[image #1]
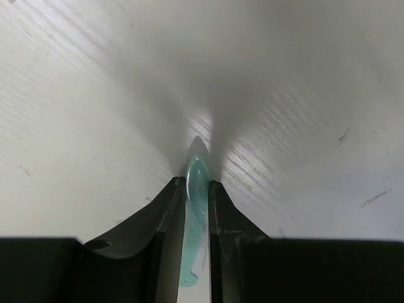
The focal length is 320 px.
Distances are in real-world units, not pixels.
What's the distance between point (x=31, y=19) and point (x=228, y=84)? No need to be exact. roughly 0.07 metres
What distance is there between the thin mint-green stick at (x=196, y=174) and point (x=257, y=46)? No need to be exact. roughly 0.07 metres
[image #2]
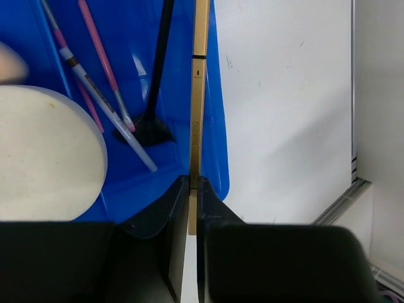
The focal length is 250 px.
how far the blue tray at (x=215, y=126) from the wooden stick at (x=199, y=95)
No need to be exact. roughly 0.07 metres
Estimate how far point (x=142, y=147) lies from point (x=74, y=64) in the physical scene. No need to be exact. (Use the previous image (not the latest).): roughly 0.04 metres
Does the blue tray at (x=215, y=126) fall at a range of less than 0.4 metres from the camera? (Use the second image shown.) yes
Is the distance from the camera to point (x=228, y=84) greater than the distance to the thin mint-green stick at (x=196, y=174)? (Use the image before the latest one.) no
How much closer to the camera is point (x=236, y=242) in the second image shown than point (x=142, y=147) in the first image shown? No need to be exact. 0.11 metres
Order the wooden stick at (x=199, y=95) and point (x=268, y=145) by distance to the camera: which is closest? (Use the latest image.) the wooden stick at (x=199, y=95)
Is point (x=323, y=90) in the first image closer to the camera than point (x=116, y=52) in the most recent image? yes
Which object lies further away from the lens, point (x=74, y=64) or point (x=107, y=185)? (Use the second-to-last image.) point (x=107, y=185)
